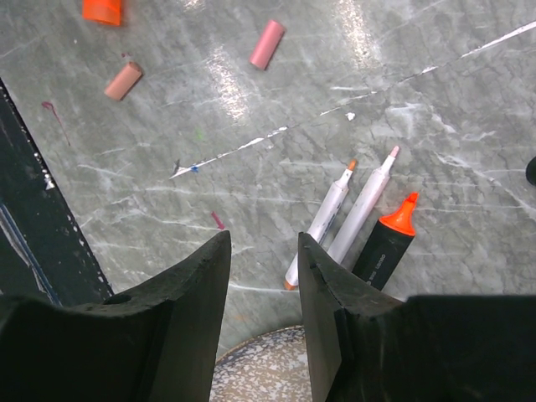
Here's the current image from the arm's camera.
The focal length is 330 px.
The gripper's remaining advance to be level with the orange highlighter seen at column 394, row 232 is 0.05 meters.
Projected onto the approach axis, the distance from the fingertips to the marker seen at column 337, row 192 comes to 0.07 meters.
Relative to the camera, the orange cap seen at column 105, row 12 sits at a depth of 0.23 meters.
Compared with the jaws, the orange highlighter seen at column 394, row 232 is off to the right.
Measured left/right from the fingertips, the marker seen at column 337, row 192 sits 0.05 meters to the right.
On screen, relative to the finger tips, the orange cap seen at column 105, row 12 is higher.
